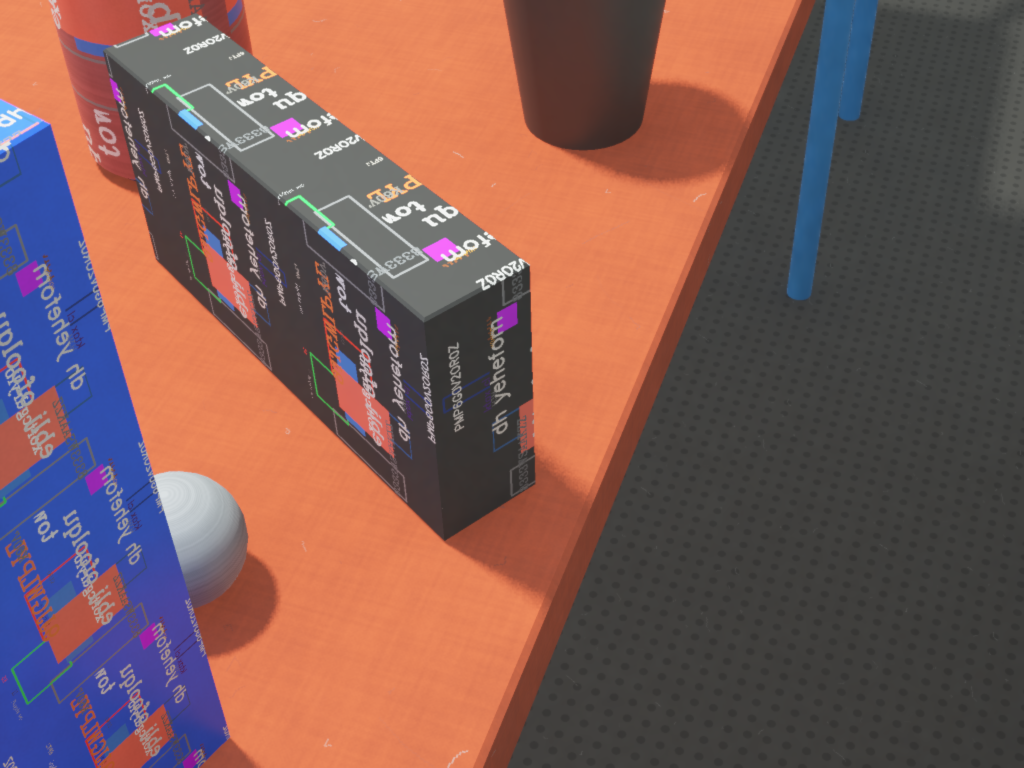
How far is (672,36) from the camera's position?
25.44 inches

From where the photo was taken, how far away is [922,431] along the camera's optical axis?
1534 mm

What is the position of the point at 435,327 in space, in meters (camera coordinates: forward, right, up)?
(0.384, -0.020, 0.015)

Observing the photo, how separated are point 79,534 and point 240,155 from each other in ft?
0.526

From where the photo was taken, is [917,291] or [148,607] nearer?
[148,607]

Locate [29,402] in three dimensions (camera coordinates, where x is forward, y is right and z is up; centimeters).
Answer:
(28.2, -9.3, -0.4)

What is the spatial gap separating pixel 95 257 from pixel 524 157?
170 millimetres

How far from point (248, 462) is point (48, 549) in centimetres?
16.5

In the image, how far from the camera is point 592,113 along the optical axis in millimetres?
571

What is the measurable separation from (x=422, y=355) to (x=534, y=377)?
0.107 metres

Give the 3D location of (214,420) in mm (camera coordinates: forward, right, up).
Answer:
(482, -98, -12)

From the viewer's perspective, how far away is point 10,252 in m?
0.262

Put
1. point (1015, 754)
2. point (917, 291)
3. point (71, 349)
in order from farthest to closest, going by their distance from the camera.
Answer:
point (917, 291) → point (1015, 754) → point (71, 349)

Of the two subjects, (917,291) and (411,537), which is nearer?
(411,537)

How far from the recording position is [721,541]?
1.435 m

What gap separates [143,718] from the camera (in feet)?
1.171

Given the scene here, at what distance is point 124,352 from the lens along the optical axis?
1.663 ft

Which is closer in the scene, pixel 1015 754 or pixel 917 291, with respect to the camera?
pixel 1015 754

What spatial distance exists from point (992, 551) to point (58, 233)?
1.285m

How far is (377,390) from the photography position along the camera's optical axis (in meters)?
0.427

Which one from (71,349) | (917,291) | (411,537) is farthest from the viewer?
(917,291)

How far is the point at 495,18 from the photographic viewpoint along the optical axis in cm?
66.2

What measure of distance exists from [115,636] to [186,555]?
6.7cm
